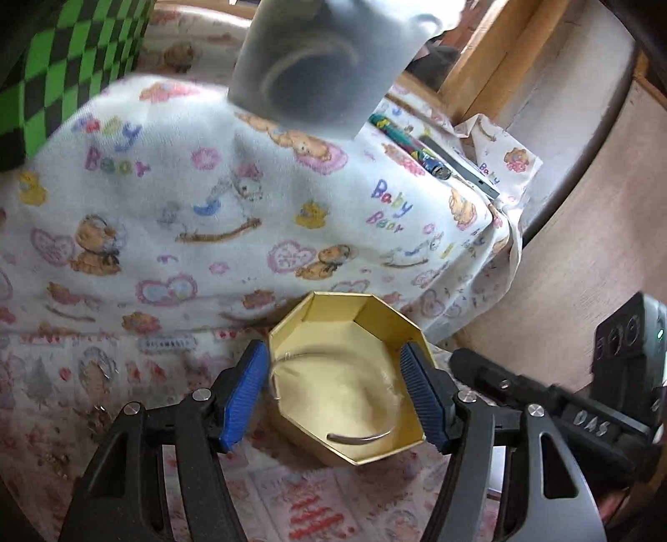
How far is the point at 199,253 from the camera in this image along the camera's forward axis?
0.11 meters

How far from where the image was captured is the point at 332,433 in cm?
15.5

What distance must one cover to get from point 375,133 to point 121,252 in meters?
0.17

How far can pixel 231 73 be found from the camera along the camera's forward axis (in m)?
0.12

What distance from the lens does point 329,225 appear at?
0.422ft

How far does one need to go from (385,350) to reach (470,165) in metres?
0.20

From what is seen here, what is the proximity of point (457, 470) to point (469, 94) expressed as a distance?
0.39m

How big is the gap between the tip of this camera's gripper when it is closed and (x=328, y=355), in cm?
7.2

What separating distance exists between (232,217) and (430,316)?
9.38 inches

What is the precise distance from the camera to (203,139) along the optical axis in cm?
7.2

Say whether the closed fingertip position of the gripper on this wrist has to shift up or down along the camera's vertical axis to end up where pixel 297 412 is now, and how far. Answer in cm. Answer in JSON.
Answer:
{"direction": "down", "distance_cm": 5.7}

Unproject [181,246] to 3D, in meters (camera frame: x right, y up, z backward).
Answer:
(-0.070, 0.015, -0.104)

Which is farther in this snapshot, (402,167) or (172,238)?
(402,167)

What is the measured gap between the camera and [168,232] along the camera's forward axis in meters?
0.10

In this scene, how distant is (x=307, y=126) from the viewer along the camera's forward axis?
9.9cm

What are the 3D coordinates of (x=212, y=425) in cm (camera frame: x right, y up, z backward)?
(-3.5, -4.3, -6.0)

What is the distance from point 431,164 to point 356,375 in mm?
167

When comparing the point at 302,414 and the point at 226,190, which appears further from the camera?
the point at 302,414

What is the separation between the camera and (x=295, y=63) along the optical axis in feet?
0.25

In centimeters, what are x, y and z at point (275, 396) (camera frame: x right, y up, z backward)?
(-3.0, -6.4, -12.6)

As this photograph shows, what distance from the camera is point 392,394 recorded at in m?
0.19

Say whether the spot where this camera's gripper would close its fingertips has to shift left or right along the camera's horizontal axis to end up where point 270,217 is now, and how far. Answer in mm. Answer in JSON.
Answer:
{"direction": "left", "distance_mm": 28}

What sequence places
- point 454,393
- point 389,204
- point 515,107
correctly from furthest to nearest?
point 515,107 > point 389,204 > point 454,393

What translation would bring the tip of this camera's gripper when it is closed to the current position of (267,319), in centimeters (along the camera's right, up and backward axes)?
(-4.9, 0.4, -5.8)

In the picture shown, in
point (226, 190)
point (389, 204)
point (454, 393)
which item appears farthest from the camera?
point (389, 204)

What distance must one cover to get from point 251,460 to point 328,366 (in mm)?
93
